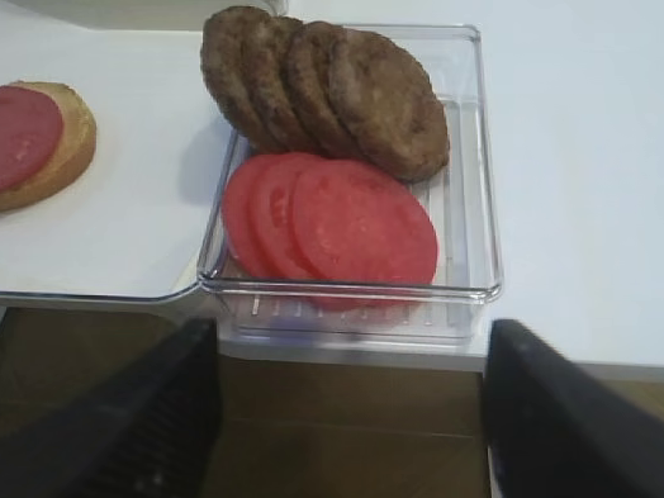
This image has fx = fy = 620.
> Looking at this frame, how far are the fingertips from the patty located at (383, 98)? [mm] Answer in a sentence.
The Euclidean distance from the gripper fingertips to the patty located at (383, 98) is 239 mm.
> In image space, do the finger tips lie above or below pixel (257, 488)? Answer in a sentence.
In the image, the finger tips are above pixel (257, 488).
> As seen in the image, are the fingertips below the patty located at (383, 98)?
Yes.
